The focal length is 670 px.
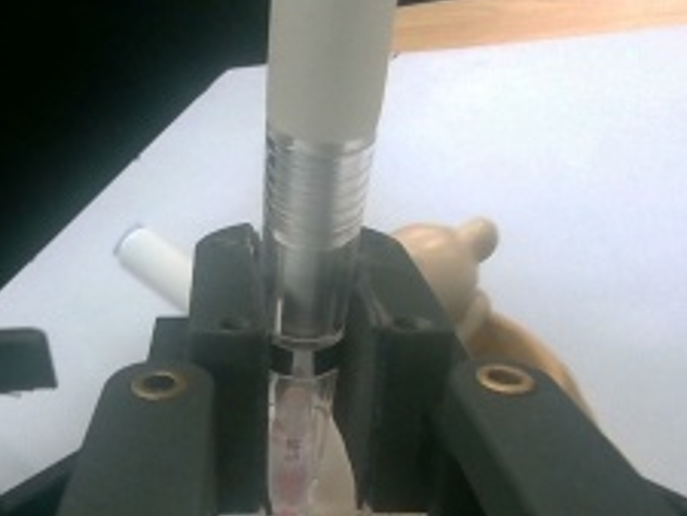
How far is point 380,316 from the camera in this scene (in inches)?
3.01

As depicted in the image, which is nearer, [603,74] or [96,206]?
[603,74]

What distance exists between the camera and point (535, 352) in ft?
0.48

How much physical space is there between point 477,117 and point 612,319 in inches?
6.34

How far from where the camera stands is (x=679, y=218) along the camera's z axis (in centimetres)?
26.3

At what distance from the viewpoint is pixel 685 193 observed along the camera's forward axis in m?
0.27

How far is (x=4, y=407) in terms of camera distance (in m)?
0.36

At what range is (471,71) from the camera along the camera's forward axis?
0.41 meters

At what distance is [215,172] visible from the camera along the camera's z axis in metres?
0.46

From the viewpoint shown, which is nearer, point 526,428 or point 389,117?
point 526,428

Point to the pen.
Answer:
(319, 151)

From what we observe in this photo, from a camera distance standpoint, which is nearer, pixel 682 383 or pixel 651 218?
pixel 682 383

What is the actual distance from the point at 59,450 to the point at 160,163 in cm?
26.7

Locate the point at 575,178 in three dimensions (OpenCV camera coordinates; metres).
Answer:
(0.097, -0.033, 0.302)

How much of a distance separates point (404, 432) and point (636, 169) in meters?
0.24

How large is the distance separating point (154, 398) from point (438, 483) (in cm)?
3.5

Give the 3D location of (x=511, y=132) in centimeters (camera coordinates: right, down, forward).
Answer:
(8.1, -6.2, 34.7)

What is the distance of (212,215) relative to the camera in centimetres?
42.1
